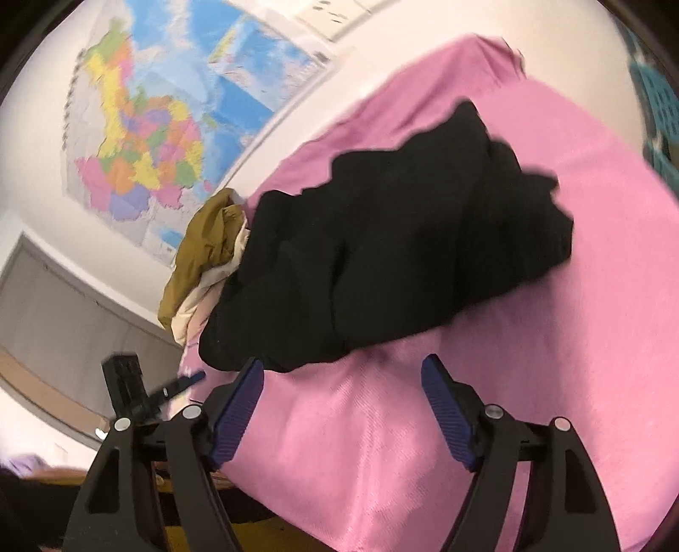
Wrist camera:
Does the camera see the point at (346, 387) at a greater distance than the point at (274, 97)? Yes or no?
No

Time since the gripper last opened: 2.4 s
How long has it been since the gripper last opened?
It has been 2.4 seconds since the gripper last opened.

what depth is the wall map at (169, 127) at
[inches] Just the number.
16.1

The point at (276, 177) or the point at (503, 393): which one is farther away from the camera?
point at (276, 177)

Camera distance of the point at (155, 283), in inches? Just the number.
40.5

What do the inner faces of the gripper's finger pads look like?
They have fine parallel ridges running across them.

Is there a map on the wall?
Yes, there is.

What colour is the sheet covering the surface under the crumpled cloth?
Pink

